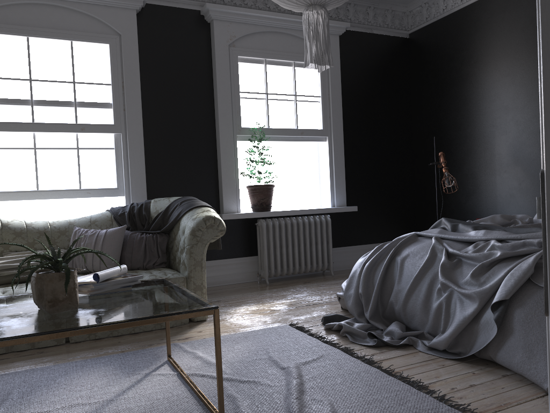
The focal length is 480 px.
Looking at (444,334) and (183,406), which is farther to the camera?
(444,334)

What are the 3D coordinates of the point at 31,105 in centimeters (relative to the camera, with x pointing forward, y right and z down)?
(507, -259, -117)

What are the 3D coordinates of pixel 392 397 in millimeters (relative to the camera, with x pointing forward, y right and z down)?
(2456, 608, 933)

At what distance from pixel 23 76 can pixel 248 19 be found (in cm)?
273

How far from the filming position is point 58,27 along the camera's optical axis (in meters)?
5.17

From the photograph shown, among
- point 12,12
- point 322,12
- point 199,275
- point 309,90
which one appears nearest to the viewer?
point 322,12

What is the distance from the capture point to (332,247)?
6.82m

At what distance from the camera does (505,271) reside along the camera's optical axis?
287cm

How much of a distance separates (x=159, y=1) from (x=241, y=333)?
13.7 feet

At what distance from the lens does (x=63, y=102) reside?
5206mm

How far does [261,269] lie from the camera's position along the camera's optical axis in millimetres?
6119

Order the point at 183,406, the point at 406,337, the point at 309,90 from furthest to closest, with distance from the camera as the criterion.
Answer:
the point at 309,90 > the point at 406,337 > the point at 183,406

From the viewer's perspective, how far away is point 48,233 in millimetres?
4630

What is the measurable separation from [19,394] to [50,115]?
11.0ft

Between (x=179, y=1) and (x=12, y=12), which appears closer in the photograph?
(x=12, y=12)

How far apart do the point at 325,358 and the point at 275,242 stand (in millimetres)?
3010

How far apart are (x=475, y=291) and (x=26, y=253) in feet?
12.6

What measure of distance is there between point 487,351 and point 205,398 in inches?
65.7

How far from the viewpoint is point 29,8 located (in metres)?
5.05

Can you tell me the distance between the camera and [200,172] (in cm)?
597

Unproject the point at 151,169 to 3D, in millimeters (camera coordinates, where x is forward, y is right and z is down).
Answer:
(5706, -1483, -555)

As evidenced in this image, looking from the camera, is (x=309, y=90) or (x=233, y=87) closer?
(x=233, y=87)

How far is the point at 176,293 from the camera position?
8.52 ft
